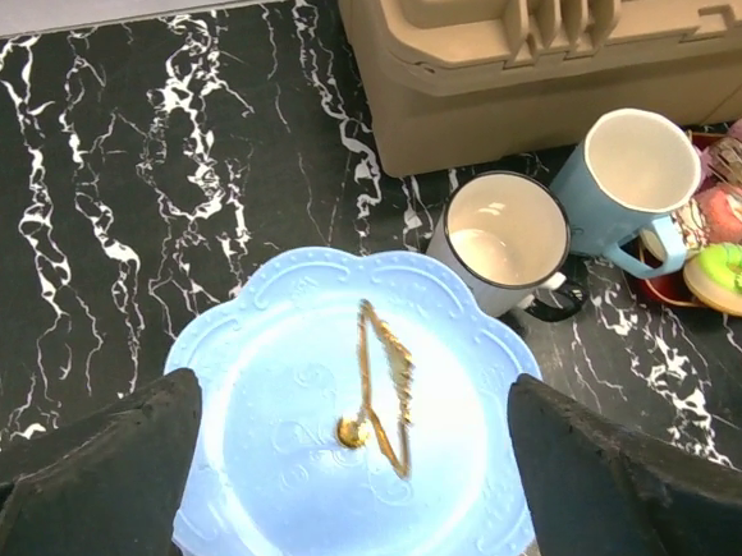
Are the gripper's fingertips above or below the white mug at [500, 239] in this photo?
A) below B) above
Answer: A)
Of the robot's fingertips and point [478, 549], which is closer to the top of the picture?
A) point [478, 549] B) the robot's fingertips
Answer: B)
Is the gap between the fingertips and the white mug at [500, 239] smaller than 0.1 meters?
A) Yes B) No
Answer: B)
